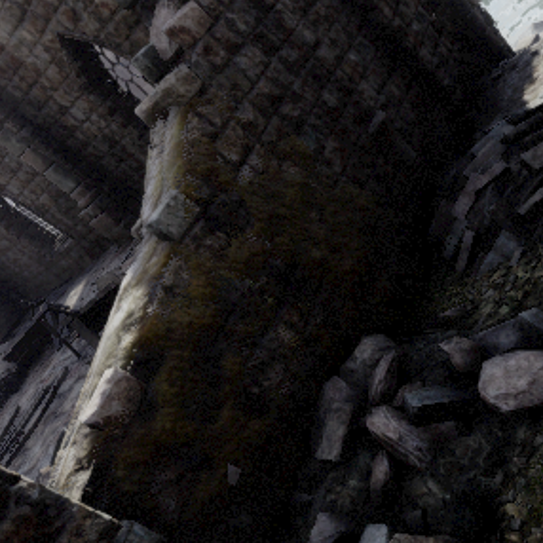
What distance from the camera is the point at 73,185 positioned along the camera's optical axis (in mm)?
17069

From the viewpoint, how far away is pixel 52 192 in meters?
18.7

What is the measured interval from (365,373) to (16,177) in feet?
48.3

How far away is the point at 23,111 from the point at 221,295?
11.5 metres

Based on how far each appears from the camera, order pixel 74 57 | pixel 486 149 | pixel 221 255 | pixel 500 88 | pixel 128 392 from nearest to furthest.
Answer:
pixel 128 392, pixel 221 255, pixel 486 149, pixel 500 88, pixel 74 57

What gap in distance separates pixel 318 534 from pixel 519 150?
611 centimetres

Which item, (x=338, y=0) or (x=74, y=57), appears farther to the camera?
(x=74, y=57)

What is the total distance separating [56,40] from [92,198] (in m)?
4.42

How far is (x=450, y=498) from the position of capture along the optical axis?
533 centimetres

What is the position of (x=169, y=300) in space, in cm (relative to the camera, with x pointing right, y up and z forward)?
(-98, -31, 661)

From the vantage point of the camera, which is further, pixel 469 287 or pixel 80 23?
pixel 80 23

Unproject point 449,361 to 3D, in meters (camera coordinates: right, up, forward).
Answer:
(2.00, -1.01, 6.52)

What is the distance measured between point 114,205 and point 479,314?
40.2ft

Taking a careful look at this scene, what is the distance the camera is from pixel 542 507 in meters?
4.64

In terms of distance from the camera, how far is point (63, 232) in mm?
20231

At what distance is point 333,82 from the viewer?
9.11 metres

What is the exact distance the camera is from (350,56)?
949 cm

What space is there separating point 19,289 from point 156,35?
18971 millimetres

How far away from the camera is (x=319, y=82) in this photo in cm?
894

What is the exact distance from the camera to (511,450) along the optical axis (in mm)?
5311

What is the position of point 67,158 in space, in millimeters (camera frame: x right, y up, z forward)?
(-4964, 2853, 16713)

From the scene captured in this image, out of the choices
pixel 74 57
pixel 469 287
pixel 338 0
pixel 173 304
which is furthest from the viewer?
pixel 74 57
